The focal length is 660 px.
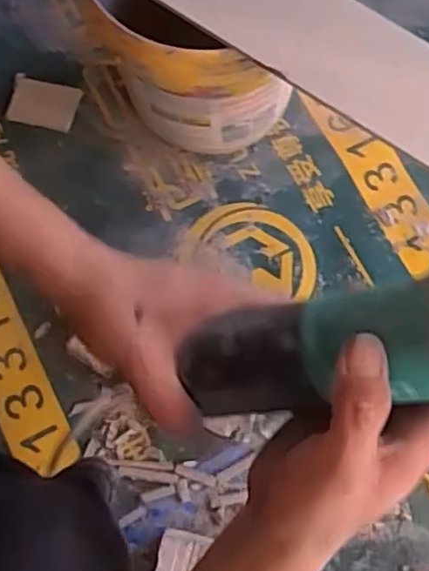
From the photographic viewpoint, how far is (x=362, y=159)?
0.803 m

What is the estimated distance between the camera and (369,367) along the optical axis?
299 millimetres

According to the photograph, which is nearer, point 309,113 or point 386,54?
point 386,54

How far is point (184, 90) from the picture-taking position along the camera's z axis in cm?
65.1

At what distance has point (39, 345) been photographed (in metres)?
0.759

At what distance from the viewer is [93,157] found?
0.823 m

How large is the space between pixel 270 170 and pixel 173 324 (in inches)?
18.70

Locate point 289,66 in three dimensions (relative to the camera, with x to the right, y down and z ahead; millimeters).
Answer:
(64, -189, 556)

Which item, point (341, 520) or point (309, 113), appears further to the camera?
point (309, 113)

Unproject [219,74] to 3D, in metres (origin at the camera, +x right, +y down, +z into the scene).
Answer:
(0.005, -0.198, 0.609)

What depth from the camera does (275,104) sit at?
73.8 centimetres

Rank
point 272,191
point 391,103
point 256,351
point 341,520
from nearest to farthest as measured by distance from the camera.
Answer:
1. point 341,520
2. point 256,351
3. point 391,103
4. point 272,191

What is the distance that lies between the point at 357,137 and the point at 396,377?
55.8 centimetres

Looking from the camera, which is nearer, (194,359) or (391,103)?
(194,359)

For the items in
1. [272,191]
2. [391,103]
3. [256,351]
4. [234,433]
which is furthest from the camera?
[272,191]

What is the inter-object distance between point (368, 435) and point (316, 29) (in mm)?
390

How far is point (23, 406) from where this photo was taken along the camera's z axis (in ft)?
2.434

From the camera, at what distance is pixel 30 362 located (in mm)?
754

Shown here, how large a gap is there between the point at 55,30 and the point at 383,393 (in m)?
0.729

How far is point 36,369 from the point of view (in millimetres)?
752

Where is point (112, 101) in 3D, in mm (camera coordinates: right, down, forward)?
(-129, -233, 828)

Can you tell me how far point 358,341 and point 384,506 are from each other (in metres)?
0.086

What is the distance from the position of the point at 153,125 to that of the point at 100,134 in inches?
3.98
